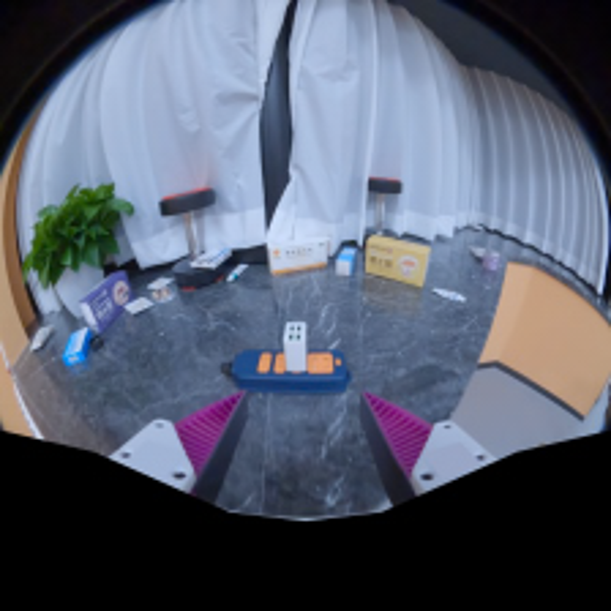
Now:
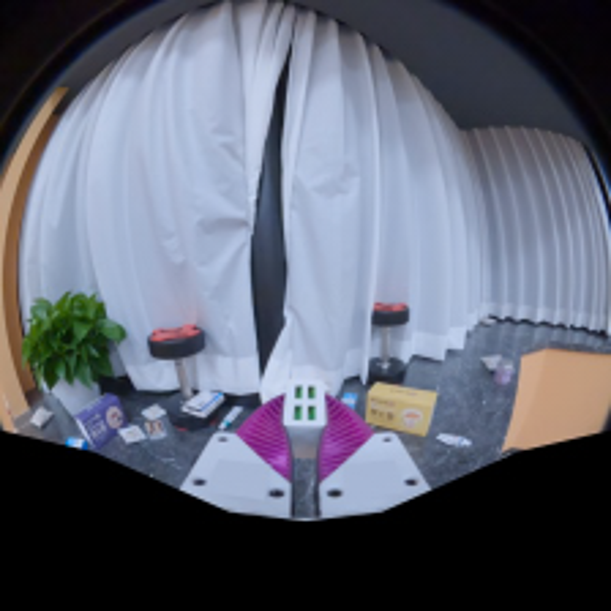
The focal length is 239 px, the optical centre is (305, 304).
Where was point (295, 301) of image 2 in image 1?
[301, 160]
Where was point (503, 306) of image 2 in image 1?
[492, 218]
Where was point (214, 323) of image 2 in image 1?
[224, 181]
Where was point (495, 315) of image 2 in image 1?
[484, 224]
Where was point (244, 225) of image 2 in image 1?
[255, 99]
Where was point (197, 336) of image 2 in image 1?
[208, 192]
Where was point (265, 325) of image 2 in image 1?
[272, 182]
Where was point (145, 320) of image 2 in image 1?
[155, 192]
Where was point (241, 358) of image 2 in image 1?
[249, 211]
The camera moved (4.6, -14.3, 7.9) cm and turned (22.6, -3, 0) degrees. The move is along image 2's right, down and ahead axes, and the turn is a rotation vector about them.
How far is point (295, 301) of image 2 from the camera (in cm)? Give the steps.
Match in image 1: (301, 160)
Lens distortion: too large to triangulate
Depth ~ 63.1 cm
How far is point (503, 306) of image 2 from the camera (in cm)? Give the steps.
Match in image 1: (492, 218)
Lens distortion: too large to triangulate
Depth ~ 130.5 cm
